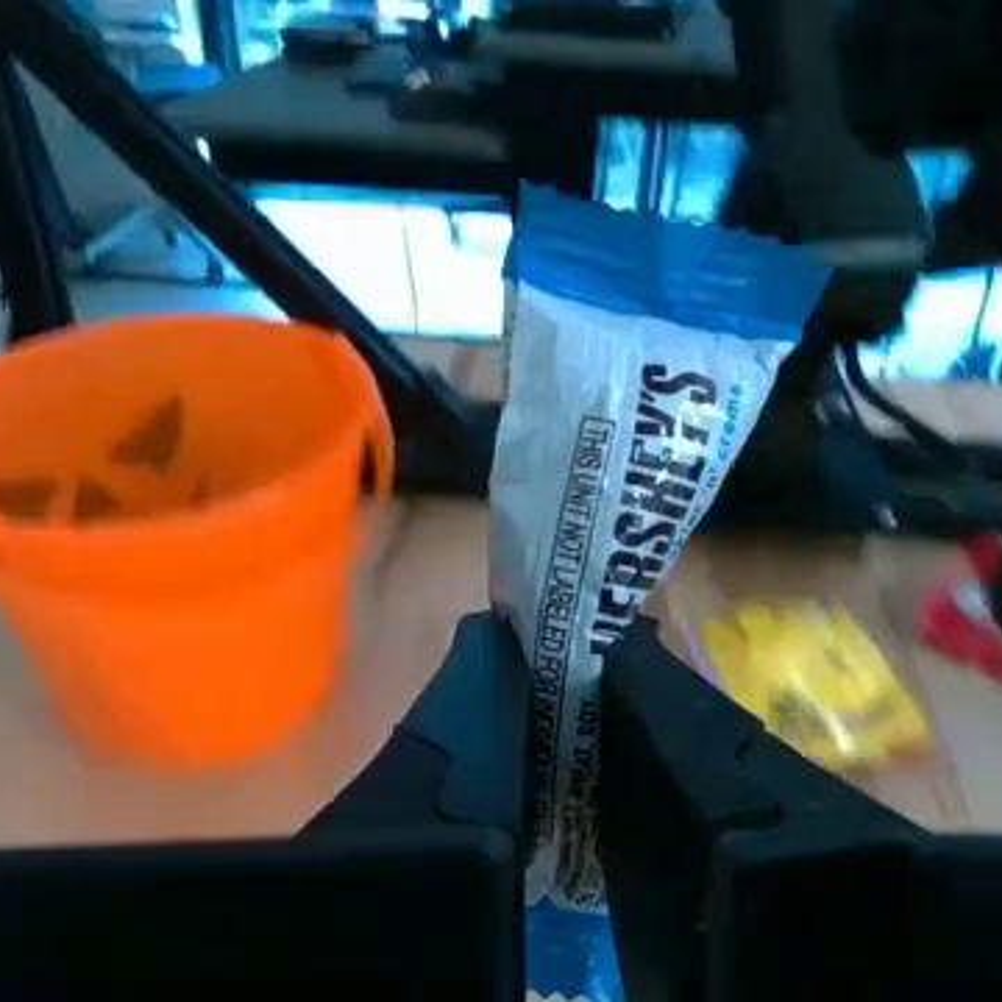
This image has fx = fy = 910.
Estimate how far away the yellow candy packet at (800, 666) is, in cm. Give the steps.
True size ≈ 7.8 cm
Edge pixels: (756, 605), (869, 763)
Apparent size = √((869 − 756)² + (763 − 605)²) = 194 px
Depth = focal length × true size ÷ apparent size = 910 × 7.8 ÷ 194 = 36.6 cm
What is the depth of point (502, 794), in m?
0.06
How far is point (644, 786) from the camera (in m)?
0.07
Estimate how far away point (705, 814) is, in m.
0.06
